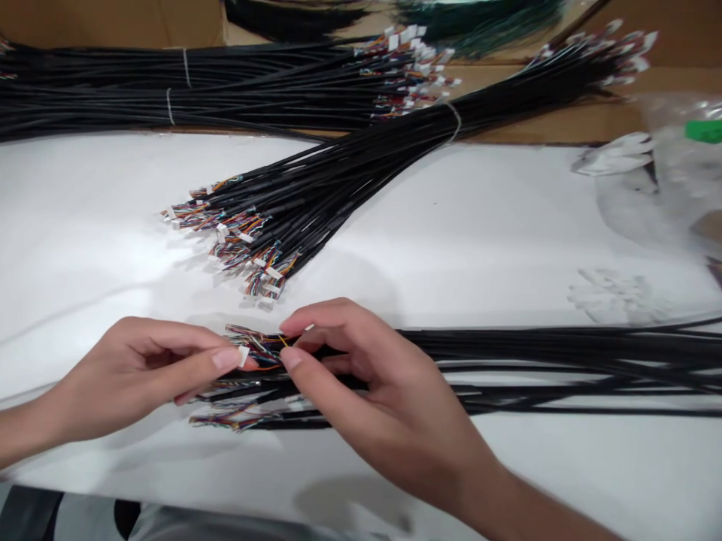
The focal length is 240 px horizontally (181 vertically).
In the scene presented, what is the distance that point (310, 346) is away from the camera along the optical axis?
0.509 ft

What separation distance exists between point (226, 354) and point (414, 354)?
0.287 feet

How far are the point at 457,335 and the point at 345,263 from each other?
0.350ft

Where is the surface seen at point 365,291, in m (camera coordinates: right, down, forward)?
(0.003, 0.024, 0.234)

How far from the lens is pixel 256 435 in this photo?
0.517 ft

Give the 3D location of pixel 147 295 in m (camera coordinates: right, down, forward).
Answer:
(-0.171, 0.030, 0.152)

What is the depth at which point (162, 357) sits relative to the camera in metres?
0.108

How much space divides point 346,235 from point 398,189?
0.097 m

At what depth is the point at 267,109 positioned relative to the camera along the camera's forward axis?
9.36 inches

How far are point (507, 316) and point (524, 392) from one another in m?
0.073

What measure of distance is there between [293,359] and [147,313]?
0.137 m

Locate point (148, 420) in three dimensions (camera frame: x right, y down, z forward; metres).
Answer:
(-0.142, 0.149, 0.128)

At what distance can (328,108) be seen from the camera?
267mm

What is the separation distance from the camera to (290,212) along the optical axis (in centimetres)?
20.7

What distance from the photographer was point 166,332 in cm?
9.9

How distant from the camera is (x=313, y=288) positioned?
0.215 metres

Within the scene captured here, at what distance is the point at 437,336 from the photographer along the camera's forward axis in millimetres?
227
